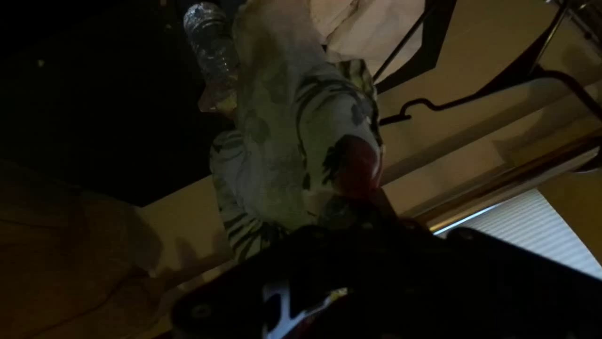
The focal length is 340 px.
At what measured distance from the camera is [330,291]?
0.126 m

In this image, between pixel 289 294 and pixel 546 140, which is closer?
pixel 289 294

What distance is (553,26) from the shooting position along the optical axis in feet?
1.037

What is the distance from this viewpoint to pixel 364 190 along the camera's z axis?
15.9cm

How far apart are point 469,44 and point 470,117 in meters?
0.309

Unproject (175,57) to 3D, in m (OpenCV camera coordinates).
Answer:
(-0.205, -0.181, 0.552)

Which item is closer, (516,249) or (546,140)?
(516,249)

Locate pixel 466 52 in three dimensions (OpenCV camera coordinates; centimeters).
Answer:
(63.2, -45.9, 134.2)

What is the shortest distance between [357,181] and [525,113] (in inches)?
52.48

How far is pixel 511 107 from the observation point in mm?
1255

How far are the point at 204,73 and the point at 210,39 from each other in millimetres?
57

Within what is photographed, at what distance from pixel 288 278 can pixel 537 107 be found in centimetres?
143.2

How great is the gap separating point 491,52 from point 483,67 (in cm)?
6.8

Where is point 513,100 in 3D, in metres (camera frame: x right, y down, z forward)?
(0.767, -0.257, 1.260)

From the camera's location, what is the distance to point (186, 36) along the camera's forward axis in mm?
525

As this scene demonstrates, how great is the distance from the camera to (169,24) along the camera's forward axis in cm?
49.6

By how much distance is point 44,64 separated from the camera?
1.543 feet

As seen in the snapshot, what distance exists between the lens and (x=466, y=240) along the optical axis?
0.117 metres

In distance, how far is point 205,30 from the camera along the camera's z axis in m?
0.504

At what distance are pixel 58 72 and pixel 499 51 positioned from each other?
141.5cm
